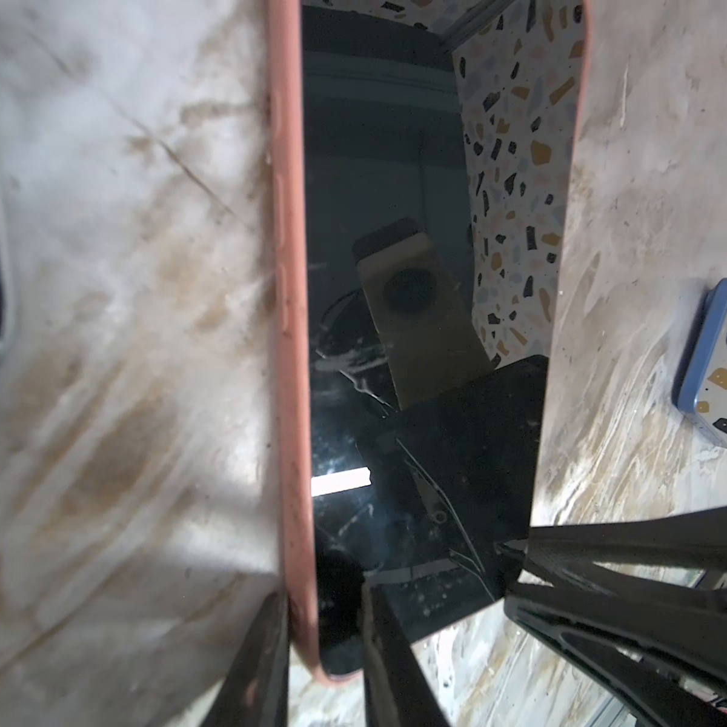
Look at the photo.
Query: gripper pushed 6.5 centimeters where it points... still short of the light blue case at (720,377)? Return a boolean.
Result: True
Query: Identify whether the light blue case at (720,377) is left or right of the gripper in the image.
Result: Right.
